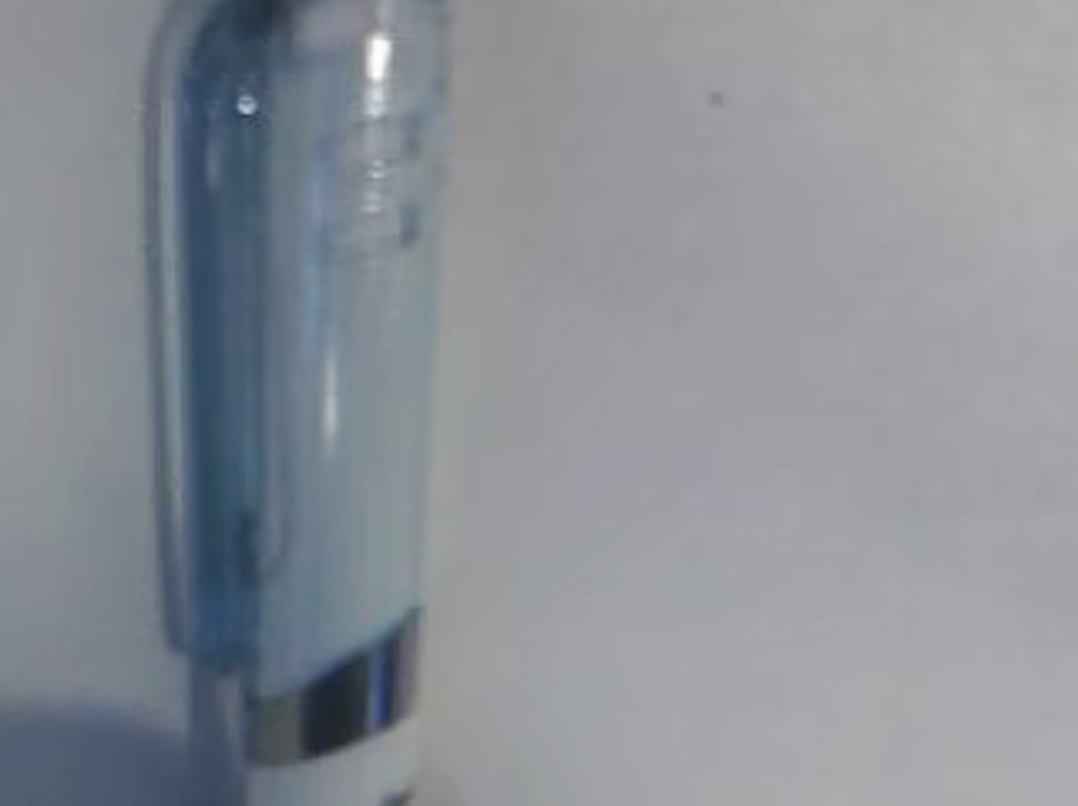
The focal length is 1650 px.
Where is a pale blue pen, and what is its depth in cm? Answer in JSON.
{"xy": [303, 55], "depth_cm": 9.4}
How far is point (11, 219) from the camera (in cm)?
10.3
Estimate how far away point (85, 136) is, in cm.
10.2
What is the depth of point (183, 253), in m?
0.102
